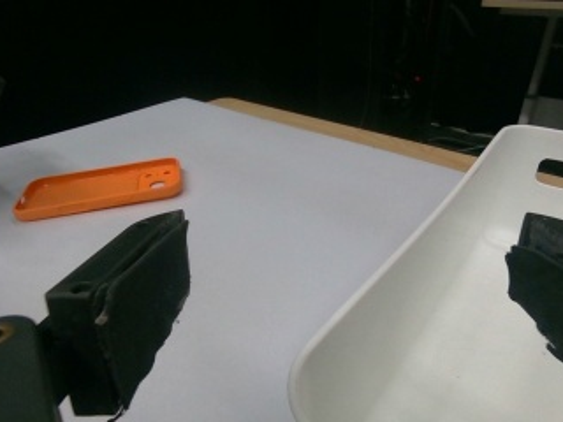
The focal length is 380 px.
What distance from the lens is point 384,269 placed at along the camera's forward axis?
147mm

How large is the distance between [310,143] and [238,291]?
10.98 inches

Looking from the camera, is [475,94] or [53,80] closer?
[53,80]

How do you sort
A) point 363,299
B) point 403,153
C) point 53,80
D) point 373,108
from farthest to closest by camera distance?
point 373,108 > point 53,80 > point 403,153 > point 363,299

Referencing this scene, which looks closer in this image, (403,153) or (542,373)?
(542,373)

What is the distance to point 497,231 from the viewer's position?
304 millimetres

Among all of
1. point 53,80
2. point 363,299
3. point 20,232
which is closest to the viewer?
point 363,299

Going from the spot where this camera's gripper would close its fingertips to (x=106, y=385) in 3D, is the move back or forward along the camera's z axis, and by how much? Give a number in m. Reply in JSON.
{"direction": "back", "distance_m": 0.043}

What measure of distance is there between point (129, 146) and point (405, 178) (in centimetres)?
35.6

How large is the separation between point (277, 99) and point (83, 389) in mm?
1771

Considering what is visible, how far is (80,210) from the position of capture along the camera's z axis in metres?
0.378

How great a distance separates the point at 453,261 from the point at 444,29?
4.896 feet

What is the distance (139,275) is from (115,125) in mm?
582

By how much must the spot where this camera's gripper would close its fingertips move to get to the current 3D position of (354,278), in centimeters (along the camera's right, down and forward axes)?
(3.7, 4.4, 16.9)

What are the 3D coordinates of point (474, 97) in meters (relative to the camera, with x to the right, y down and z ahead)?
(1.027, -0.606, 1.956)

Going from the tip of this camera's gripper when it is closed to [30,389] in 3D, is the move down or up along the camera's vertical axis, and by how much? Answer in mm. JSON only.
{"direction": "down", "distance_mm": 17}

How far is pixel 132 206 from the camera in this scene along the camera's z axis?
0.386 m

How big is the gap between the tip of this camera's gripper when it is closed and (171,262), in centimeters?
4.9

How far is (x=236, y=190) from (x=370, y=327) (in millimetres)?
274

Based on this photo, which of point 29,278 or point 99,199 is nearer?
point 29,278

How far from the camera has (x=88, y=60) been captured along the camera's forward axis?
3.531 ft

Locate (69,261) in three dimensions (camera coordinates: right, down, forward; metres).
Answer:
(-0.169, 0.040, 0.319)

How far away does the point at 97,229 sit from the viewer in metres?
0.356

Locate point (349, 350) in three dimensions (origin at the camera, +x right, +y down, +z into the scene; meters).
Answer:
(0.025, 0.052, 0.141)

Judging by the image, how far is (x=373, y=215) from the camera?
351 mm

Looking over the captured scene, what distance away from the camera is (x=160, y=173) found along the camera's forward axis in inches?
17.15

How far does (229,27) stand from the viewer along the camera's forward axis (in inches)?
57.21
